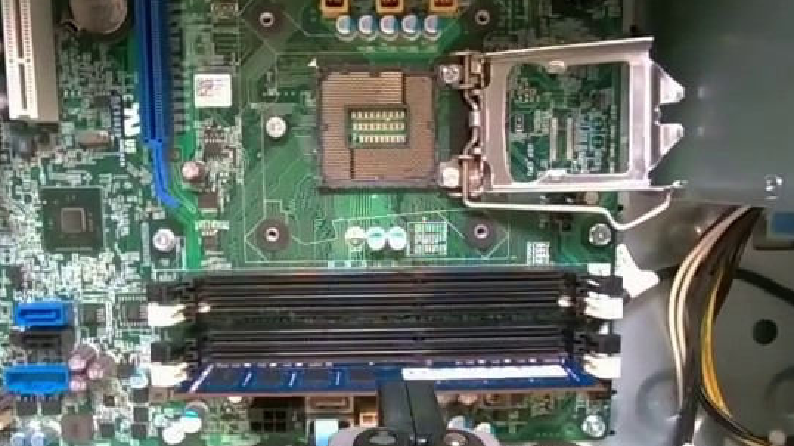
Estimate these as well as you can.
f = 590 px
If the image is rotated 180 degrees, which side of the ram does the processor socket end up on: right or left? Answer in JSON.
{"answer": "right"}
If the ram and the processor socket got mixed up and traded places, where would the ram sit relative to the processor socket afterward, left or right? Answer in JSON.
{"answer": "left"}
